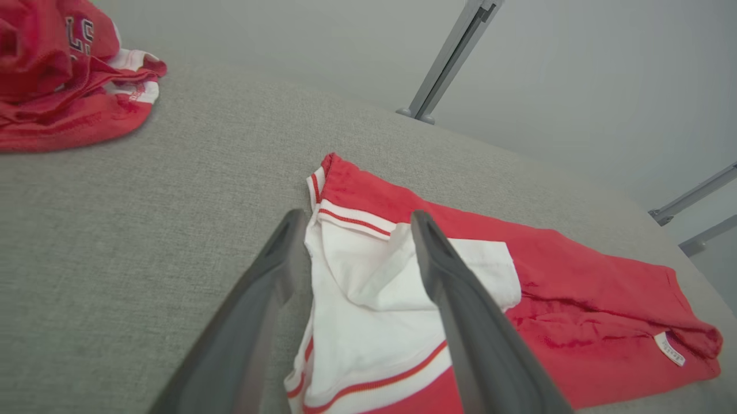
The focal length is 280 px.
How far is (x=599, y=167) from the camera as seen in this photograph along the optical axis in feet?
2.81

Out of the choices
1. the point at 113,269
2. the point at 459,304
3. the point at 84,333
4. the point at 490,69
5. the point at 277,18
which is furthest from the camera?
the point at 490,69

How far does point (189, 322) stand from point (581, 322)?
0.28m

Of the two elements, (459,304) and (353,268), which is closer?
(459,304)

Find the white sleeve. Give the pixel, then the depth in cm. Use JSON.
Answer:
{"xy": [368, 305], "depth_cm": 16.0}

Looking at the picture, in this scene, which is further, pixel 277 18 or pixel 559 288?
pixel 277 18

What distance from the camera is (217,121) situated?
0.25 metres

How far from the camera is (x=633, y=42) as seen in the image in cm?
58.2

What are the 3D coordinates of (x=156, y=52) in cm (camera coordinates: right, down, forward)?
(-22.8, -16.0, 29.3)

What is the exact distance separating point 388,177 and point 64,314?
0.24 meters

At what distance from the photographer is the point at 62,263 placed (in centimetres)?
13.9

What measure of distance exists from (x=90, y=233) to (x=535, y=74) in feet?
2.62

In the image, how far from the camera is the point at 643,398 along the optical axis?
22.2 cm

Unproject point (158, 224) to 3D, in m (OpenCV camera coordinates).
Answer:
(-0.129, 0.015, 0.170)

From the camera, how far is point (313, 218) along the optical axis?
20.1 cm

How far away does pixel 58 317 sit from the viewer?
0.13 m

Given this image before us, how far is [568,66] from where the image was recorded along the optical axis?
62.5 cm

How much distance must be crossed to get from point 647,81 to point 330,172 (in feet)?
2.87
